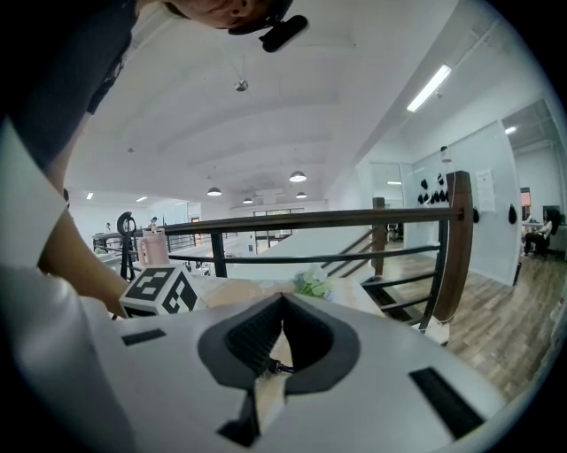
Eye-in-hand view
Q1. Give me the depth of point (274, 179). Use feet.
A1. Estimated at 21.8 ft.

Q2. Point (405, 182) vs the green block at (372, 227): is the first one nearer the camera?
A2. There isn't a green block in this view.

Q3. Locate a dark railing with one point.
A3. (310, 217)

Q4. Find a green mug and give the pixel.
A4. I don't see the green mug anywhere in the frame.

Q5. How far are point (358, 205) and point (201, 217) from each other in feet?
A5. Roughly 21.6 ft in a straight line.

